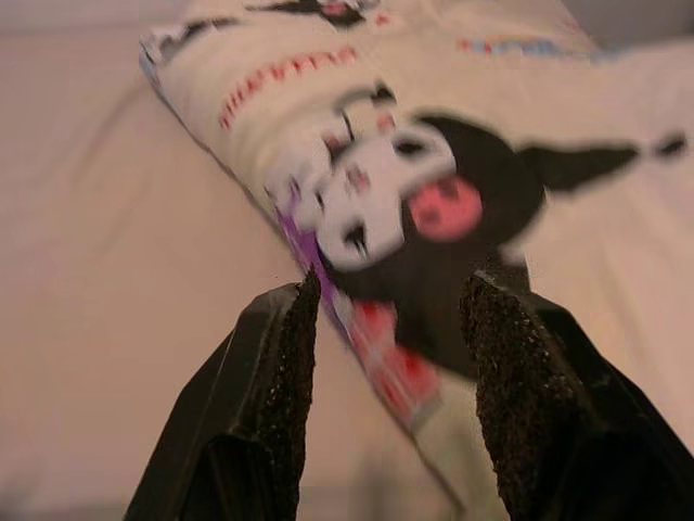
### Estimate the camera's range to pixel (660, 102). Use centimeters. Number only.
31.5

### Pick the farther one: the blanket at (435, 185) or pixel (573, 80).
pixel (573, 80)

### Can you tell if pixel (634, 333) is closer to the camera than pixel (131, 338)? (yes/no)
Yes

